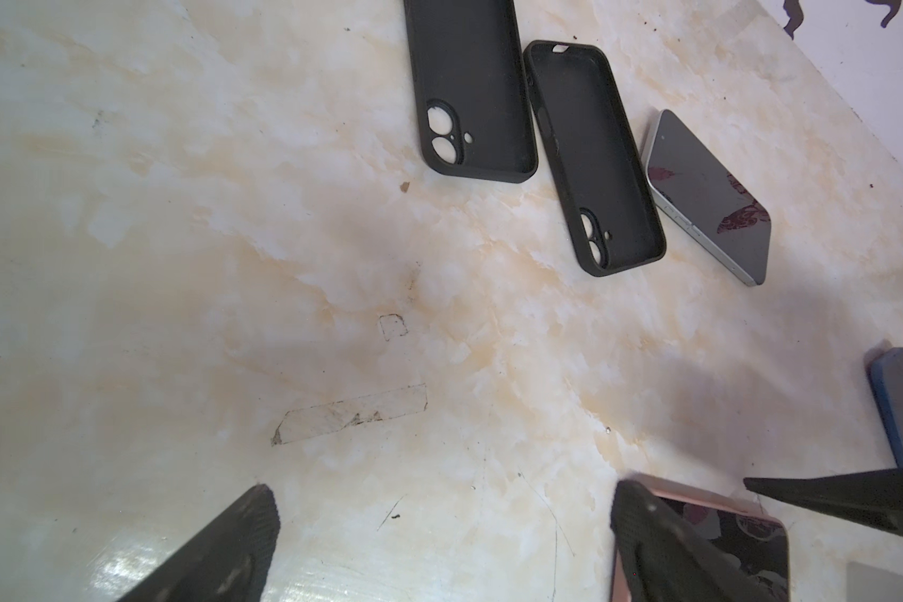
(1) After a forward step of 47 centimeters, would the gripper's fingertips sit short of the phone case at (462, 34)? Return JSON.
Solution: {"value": false}
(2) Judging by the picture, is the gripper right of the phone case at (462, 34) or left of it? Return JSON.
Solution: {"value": "left"}
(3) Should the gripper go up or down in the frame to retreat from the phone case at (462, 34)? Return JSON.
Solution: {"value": "down"}
